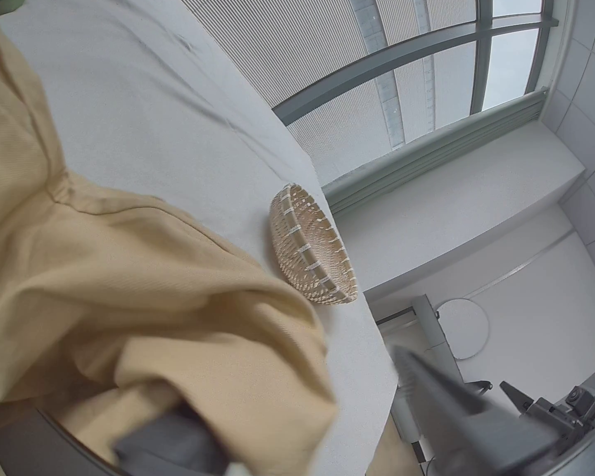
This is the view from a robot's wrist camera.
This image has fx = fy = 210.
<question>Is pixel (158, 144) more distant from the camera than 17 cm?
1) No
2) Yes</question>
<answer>2)</answer>
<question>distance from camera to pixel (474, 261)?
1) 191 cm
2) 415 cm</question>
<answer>1)</answer>
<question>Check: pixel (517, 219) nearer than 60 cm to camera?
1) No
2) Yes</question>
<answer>1)</answer>
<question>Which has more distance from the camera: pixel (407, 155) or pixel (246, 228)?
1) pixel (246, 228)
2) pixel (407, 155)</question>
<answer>2)</answer>
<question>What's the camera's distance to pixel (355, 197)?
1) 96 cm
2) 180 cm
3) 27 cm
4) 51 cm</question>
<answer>2)</answer>
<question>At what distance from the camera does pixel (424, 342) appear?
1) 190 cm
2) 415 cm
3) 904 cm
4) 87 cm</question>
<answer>1)</answer>
